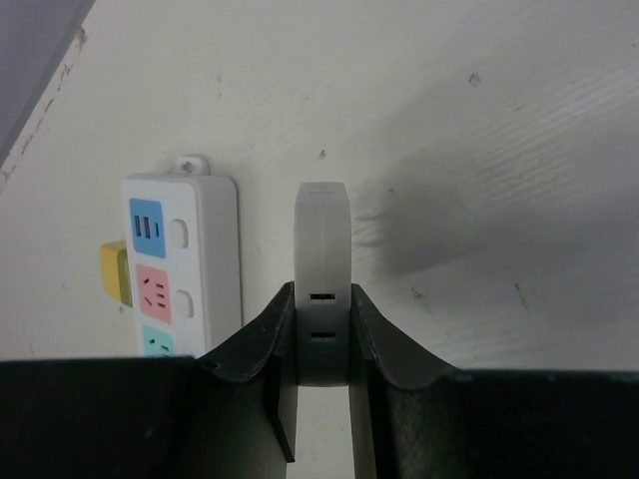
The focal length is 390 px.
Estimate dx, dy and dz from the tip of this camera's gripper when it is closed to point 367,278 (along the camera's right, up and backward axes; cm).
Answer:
(2.1, 0.2, -3.9)

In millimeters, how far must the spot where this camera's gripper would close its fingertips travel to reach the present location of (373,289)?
44

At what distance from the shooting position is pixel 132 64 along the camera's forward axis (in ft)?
0.862

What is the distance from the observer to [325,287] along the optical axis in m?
0.117

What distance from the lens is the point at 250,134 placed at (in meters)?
0.214

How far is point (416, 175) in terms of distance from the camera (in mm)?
165

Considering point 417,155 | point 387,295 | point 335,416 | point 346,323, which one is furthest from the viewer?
point 335,416

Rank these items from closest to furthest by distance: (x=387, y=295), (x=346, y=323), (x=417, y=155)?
1. (x=346, y=323)
2. (x=417, y=155)
3. (x=387, y=295)

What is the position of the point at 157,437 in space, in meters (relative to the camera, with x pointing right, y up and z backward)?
(-0.013, -0.015, -0.031)

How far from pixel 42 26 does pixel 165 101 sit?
175mm

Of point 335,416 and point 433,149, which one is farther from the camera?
point 335,416

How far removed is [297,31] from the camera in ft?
0.608

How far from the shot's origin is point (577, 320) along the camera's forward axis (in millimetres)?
141

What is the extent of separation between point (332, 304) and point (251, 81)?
5.67 inches

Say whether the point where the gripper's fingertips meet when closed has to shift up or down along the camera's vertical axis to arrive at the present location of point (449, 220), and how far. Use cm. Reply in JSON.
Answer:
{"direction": "up", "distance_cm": 2.8}

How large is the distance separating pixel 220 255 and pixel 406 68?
0.444 feet

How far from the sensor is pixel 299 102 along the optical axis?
19.2 centimetres

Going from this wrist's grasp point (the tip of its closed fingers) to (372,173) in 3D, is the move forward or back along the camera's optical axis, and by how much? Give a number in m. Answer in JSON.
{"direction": "forward", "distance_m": 0.027}

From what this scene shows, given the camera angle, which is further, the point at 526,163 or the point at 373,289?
the point at 373,289

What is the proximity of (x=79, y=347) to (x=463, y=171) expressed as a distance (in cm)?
41.9

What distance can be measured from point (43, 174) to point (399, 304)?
0.378 meters

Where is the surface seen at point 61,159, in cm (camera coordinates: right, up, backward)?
(-23.8, 7.8, -34.8)

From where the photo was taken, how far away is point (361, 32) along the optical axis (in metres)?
0.167

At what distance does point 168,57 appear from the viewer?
24.1 centimetres

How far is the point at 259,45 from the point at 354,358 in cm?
17.9

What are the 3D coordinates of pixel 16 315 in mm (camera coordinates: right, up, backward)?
(-400, -90, -499)
